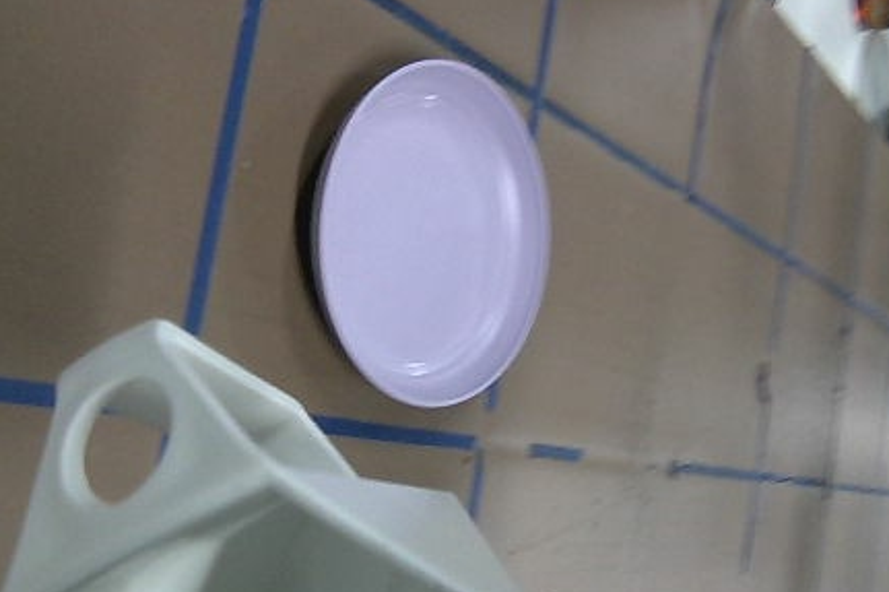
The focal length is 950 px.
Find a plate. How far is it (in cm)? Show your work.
Position in the image: (432, 203)
Edges: (432, 60), (432, 405)
Size in pixels = 405 - 60 = 345 px
Actual size ≈ 19.5 cm
Distance from the camera = focal length · actual size / size in pixels = 950 · 19.5 / 345 = 53.7 cm
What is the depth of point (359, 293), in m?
0.52
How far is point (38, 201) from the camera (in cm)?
38.4
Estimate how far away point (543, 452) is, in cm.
68.9
